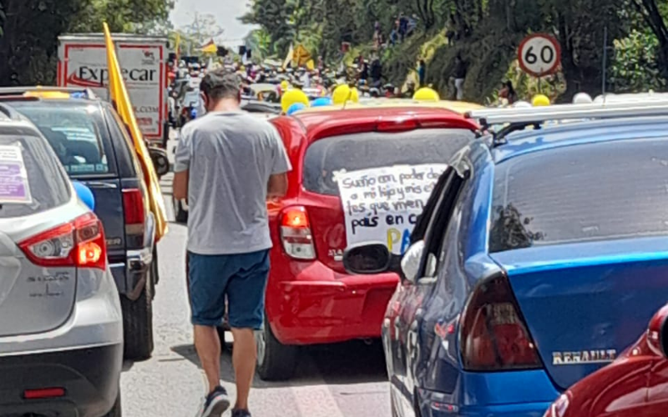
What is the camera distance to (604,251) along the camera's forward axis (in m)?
4.12

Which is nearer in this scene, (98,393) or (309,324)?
(98,393)

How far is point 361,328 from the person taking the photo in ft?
25.5

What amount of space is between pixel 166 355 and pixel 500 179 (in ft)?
16.4

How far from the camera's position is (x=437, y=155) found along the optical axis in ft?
26.9

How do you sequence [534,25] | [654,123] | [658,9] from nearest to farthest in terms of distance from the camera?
[654,123], [658,9], [534,25]

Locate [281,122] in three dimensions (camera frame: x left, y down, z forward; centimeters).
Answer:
(36, -59, 897)

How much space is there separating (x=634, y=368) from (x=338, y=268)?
4.59 meters

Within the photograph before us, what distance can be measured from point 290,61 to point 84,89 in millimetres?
61155

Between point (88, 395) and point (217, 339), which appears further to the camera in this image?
point (217, 339)

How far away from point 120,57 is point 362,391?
22128mm

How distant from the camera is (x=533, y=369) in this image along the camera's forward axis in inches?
160

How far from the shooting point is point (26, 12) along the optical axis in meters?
36.8

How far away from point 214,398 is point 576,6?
2274 cm

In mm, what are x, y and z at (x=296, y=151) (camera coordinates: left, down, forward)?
(230, -354, 8148)

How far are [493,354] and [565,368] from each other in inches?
8.9

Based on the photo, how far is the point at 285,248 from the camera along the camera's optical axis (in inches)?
310

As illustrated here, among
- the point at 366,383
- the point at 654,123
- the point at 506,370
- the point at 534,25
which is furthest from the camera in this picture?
the point at 534,25

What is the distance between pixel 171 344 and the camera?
9648 millimetres

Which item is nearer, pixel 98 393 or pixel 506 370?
pixel 506 370

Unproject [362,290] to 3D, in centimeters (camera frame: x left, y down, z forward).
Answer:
(-17, 48, 773)

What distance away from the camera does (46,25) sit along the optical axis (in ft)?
124

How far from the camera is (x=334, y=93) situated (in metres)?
15.6
